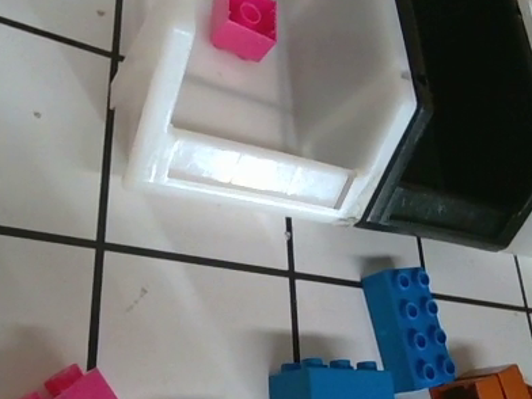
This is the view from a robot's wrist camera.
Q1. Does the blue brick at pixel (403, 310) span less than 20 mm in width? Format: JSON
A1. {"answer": false}

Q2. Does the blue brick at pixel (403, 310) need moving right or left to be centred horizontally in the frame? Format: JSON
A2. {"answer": "left"}

